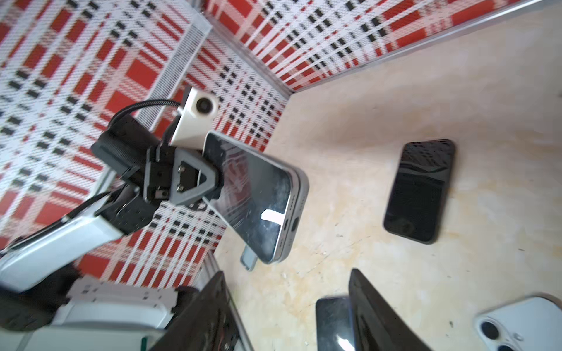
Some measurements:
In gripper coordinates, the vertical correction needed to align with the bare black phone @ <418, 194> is 0.075 m down.
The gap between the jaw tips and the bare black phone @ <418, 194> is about 0.287 m.
